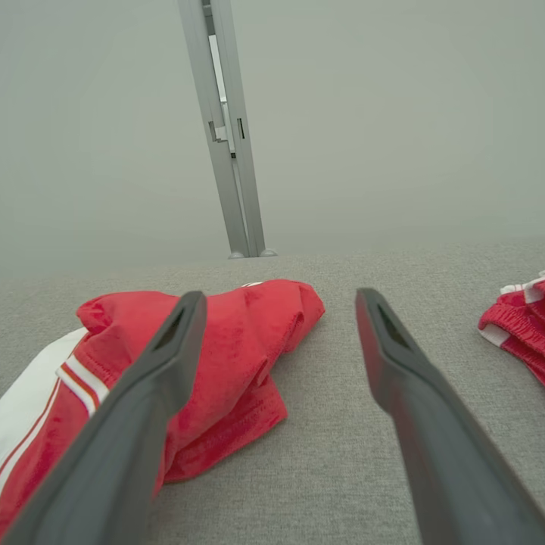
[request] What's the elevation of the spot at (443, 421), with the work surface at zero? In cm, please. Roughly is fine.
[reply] Its height is 14 cm.
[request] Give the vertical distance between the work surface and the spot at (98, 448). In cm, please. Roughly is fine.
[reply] It's 14 cm up.
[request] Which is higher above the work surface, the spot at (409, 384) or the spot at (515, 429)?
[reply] The spot at (409, 384) is higher.
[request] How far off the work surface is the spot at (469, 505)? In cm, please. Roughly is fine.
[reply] It's 14 cm up.
